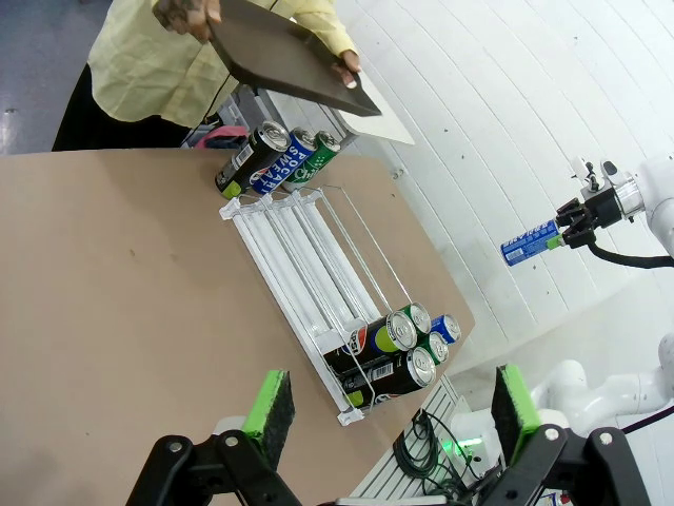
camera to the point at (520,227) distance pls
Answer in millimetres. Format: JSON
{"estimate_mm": 1776}
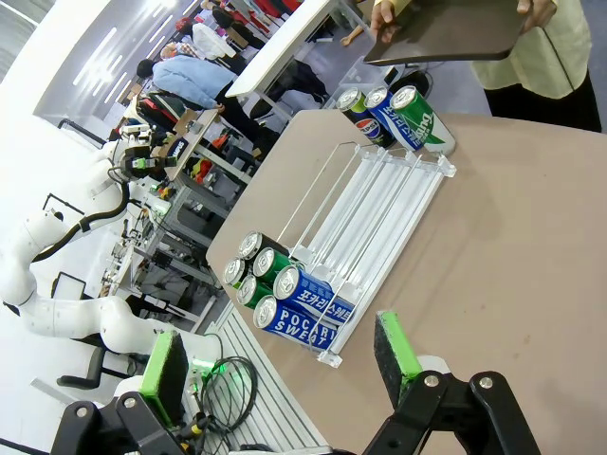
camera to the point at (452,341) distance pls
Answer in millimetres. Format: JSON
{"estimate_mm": 406}
